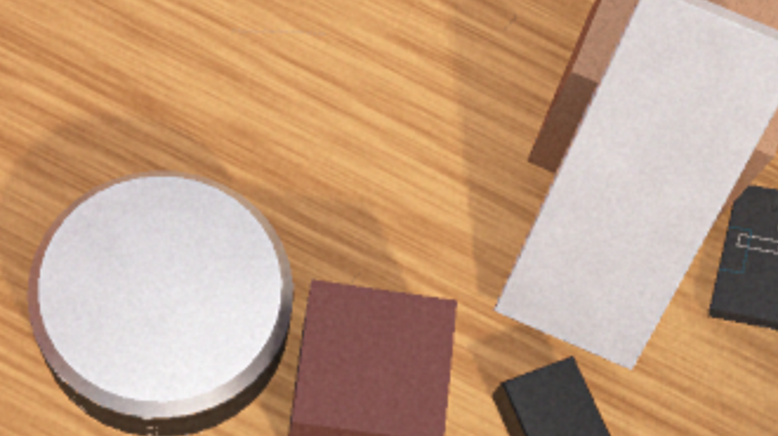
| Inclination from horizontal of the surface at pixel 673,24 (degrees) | 51 |
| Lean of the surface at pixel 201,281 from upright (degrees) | 90 |
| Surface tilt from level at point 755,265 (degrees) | 16 |
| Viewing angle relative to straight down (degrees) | 25 |
